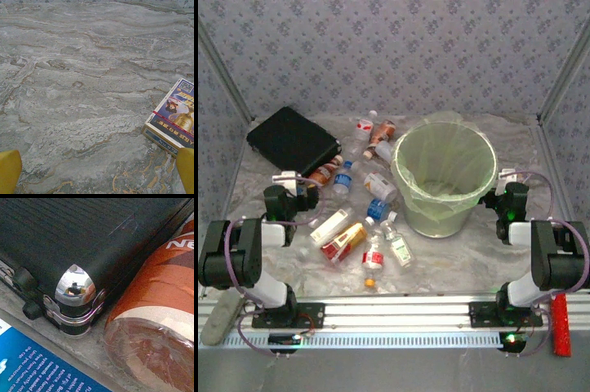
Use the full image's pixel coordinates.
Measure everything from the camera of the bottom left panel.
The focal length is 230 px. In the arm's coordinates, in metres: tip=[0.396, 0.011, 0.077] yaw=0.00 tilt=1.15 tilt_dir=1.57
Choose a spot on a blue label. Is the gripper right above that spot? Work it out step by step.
Blue label: at (28, 375)
Where the gripper would land: (75, 373)
Gap right in the picture ≈ -0.020 m
Gap up in the picture ≈ -0.001 m
Picture right, in the arm's axes = (cos(yaw), sin(yaw)) = (cos(0.00), sin(0.00)) = (1.000, 0.000)
Picture up, in the arm's axes = (-sin(yaw), cos(yaw)) = (0.000, 1.000)
Move = gap right × picture right + gap up × picture up = -0.020 × (1.000, 0.000) + (-0.001) × (0.000, 1.000) = (-0.020, -0.001) m
Target = tip + move = (0.396, 0.011) + (-0.020, -0.001) = (0.376, 0.010) m
Distance to move = √((-0.020)² + (-0.001)²) = 0.02002 m
Lined up (within 0.02 m)? 0.02002 ≥ 0.02, so no
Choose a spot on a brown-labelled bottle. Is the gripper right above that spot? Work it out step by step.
Brown-labelled bottle: at (175, 310)
Where the gripper would land: (75, 373)
Gap right in the picture ≈ 0.045 m
Gap up in the picture ≈ 0.024 m
Picture right, in the arm's axes = (cos(yaw), sin(yaw)) = (cos(0.00), sin(0.00)) = (1.000, 0.000)
Picture up, in the arm's axes = (-sin(yaw), cos(yaw)) = (0.000, 1.000)
Move = gap right × picture right + gap up × picture up = 0.045 × (1.000, 0.000) + 0.024 × (0.000, 1.000) = (0.045, 0.024) m
Target = tip + move = (0.396, 0.011) + (0.045, 0.024) = (0.441, 0.035) m
Distance to move = √(0.045² + 0.024²) = 0.051 m
Lined up (within 0.02 m)? 0.051 ≥ 0.02, so no
